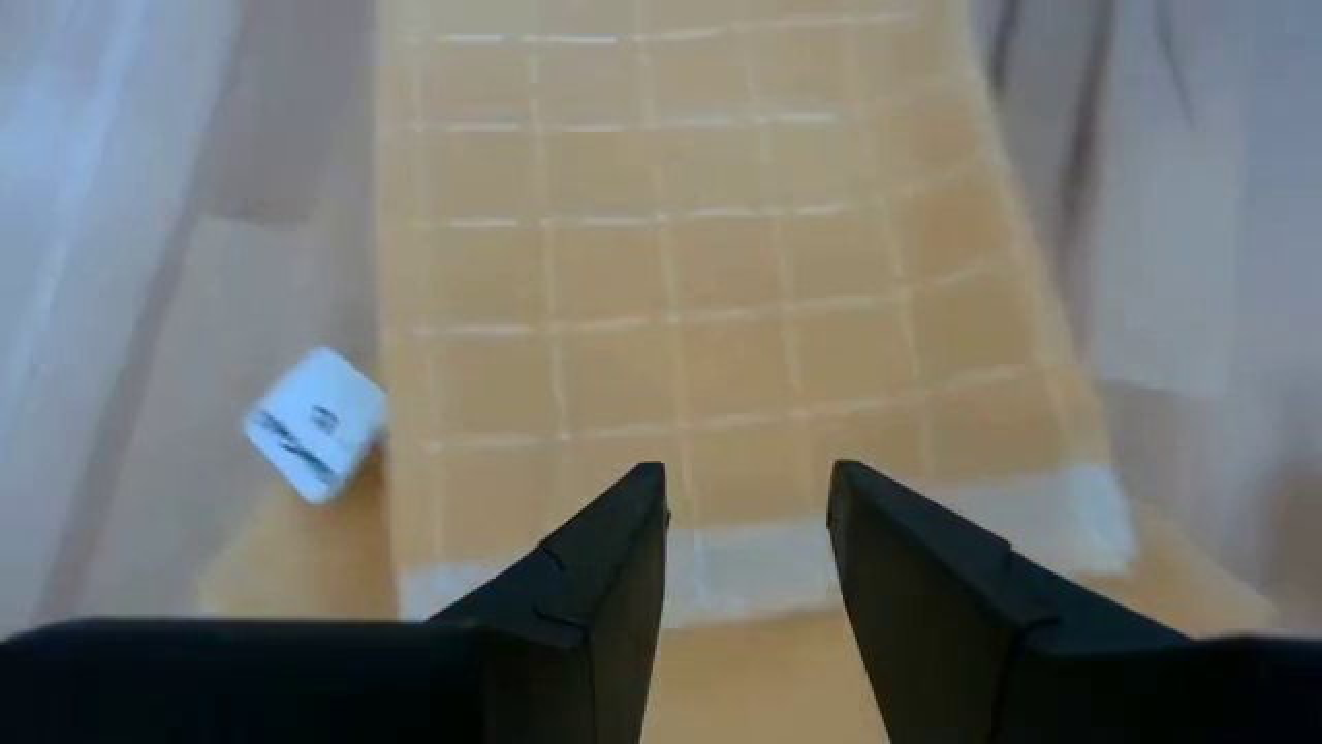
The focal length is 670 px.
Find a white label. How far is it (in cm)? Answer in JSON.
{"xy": [315, 424], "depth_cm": 20.3}
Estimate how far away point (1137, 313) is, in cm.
21.5
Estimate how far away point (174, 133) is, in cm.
24.4
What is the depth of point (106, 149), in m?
0.245
